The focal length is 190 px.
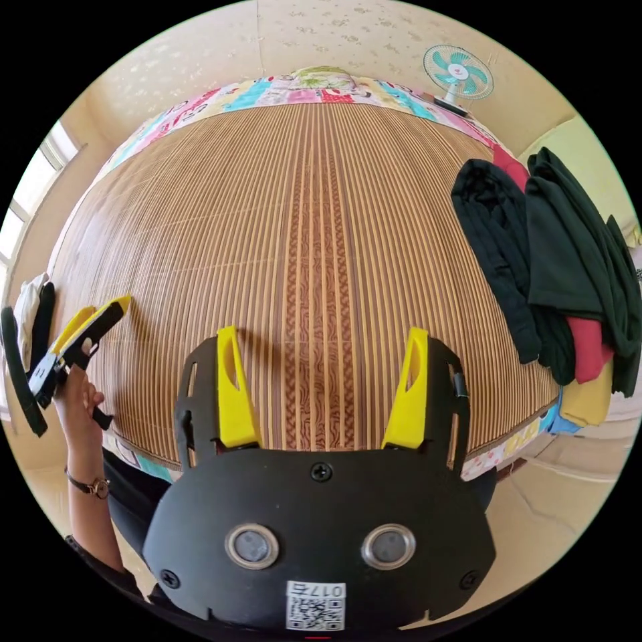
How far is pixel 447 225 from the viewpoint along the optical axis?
17.9 cm

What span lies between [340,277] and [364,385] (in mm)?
94

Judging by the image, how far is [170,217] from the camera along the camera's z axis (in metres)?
0.178

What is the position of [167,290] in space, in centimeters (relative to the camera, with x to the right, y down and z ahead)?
(-16.5, -4.1, 15.7)

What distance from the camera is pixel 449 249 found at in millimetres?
171

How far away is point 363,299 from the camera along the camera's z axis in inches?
6.21

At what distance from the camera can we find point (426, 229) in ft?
0.576

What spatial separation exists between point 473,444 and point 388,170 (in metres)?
0.351

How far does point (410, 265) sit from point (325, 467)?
18.0 cm

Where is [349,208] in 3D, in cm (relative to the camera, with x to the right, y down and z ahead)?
(3.0, -13.2, 17.9)

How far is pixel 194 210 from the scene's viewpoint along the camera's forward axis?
18.0 centimetres

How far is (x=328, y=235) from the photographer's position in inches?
6.74

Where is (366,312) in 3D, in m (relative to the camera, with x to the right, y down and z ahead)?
(0.037, -0.014, 0.155)

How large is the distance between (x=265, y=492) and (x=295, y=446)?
10.5 centimetres

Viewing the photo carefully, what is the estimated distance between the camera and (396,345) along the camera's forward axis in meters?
0.150

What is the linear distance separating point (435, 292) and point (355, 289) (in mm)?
80

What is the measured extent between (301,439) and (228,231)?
0.708 ft

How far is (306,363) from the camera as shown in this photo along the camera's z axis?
0.479 feet
